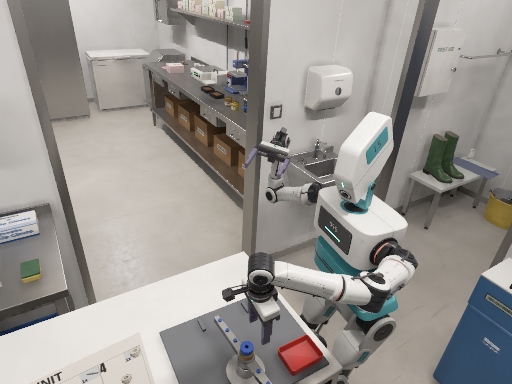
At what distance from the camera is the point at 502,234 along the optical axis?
3.362 meters

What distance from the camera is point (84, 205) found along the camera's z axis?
3.438 m

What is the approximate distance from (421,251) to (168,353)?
2.594m

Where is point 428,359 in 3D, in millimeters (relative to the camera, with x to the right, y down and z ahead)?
(1055, 1025, 2184)

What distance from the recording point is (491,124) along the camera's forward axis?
3613 millimetres

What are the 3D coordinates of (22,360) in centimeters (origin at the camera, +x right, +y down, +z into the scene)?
(-71.9, 51.9, 109.9)

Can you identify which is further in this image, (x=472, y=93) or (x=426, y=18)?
(x=472, y=93)

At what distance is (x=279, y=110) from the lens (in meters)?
2.219

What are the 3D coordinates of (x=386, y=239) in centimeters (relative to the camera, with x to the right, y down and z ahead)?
(43.9, 16.0, 120.1)

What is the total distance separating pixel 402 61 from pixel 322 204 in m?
1.468

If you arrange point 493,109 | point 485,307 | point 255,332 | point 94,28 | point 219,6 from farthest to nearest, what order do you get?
point 94,28, point 219,6, point 493,109, point 485,307, point 255,332

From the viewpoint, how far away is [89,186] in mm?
3746

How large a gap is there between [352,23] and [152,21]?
4908 mm

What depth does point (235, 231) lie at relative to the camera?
3200 mm

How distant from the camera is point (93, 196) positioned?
358.3 cm

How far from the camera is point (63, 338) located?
1.171 m

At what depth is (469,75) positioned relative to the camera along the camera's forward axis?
3.155 metres

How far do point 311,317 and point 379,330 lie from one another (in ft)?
1.183

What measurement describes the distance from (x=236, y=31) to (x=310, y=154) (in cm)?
218.2

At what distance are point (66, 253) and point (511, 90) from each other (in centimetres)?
397.0

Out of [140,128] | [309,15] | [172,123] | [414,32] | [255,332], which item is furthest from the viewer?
[140,128]

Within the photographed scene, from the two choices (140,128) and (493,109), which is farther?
(140,128)

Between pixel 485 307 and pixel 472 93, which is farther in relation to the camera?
pixel 472 93
